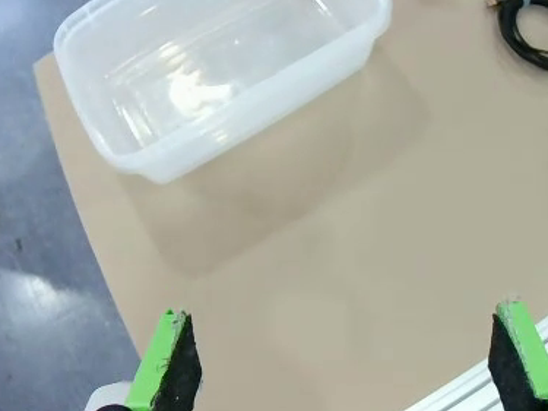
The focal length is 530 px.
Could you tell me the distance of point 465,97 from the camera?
58.0 cm

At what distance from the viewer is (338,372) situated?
1.676 feet

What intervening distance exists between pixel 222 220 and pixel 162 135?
0.123 m

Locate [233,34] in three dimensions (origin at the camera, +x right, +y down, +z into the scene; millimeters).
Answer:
(-53, -207, 623)

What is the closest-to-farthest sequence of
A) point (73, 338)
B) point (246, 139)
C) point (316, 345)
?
point (316, 345), point (246, 139), point (73, 338)

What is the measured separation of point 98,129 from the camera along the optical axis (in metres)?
0.495

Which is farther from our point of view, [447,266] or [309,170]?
[309,170]

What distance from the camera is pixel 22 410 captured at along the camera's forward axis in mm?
1439

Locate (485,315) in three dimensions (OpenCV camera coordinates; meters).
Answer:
(0.216, 0.115, 0.508)

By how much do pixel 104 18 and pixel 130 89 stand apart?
0.314 feet

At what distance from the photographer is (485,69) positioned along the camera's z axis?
58.7cm

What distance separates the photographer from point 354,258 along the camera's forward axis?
54.2 cm

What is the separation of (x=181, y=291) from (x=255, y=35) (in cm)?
31.1

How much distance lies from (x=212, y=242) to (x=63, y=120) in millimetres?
256

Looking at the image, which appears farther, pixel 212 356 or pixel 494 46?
pixel 494 46

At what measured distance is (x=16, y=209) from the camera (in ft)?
5.336

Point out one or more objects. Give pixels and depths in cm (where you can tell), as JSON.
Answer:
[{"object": "tan table", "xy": [361, 218], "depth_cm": 55.3}, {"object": "clear plastic tub", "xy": [246, 122]}]

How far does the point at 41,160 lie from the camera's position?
166.6 centimetres
